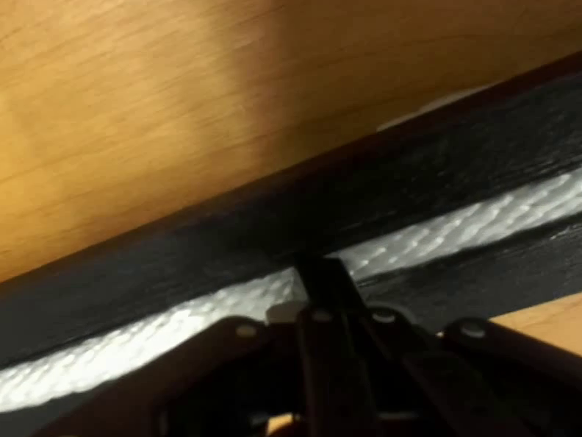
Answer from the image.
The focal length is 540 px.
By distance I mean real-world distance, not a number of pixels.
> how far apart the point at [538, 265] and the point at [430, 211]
~3.7 cm
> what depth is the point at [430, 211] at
That's 16.3 cm.
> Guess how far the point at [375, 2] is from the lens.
Around 19.2 cm.
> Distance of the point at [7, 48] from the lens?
About 19.7 cm.
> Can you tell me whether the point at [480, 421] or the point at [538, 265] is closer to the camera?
The point at [480, 421] is nearer the lens.
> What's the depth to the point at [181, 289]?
17.5 cm or so.
